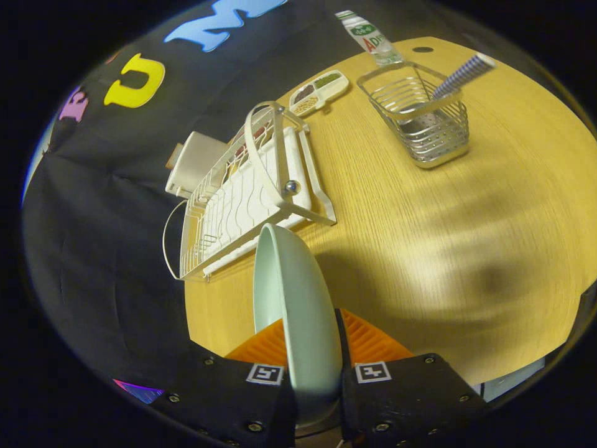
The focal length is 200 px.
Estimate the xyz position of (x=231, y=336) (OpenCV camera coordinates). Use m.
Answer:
(-0.142, 0.251, 0.329)

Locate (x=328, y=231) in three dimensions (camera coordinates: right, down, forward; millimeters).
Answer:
(36, 10, 244)

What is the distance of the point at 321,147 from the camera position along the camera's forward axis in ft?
1.021

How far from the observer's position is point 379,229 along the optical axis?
0.196 m

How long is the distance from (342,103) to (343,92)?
0.041 meters

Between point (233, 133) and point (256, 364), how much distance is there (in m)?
0.856

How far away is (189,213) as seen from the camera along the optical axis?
1.705ft

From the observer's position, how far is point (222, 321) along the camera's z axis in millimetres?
368

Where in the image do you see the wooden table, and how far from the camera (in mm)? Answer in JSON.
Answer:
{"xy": [478, 205], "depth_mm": 126}

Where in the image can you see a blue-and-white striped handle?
(464, 74)

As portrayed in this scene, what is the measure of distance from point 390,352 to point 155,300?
994mm

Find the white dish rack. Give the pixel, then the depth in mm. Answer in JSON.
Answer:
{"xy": [242, 193], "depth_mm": 417}

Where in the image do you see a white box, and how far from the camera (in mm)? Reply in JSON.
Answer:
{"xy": [191, 163], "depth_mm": 478}

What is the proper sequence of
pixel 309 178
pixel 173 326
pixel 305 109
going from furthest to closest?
1. pixel 173 326
2. pixel 305 109
3. pixel 309 178

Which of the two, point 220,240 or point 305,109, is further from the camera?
point 220,240

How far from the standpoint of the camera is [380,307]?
16.5 centimetres

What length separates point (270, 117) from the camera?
1.049 ft

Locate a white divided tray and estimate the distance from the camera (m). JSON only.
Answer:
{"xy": [319, 91], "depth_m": 0.355}

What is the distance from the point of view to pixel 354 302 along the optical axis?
0.186m

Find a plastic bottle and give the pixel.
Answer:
(367, 36)

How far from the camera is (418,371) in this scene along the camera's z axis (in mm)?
47

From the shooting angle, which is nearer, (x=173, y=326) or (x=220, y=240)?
(x=220, y=240)

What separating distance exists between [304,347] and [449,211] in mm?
171
